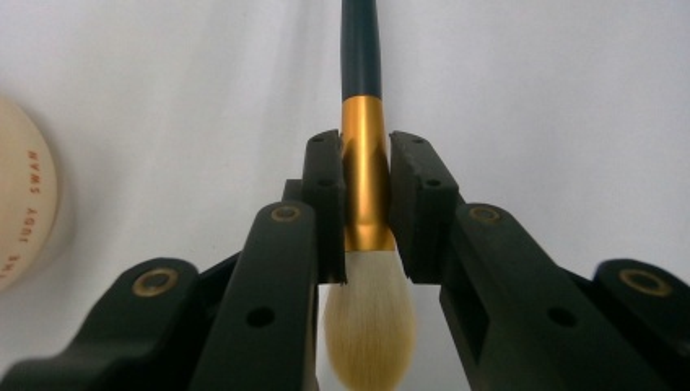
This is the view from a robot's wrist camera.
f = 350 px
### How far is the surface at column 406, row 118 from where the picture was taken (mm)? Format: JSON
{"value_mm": 164}

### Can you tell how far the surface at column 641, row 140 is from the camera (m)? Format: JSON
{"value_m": 0.163}

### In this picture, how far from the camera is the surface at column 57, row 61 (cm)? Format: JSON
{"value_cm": 16.6}

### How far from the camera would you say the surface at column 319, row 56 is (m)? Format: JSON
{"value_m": 0.165}

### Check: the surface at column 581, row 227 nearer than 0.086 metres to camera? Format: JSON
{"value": false}

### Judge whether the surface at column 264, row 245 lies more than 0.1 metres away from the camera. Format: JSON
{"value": false}

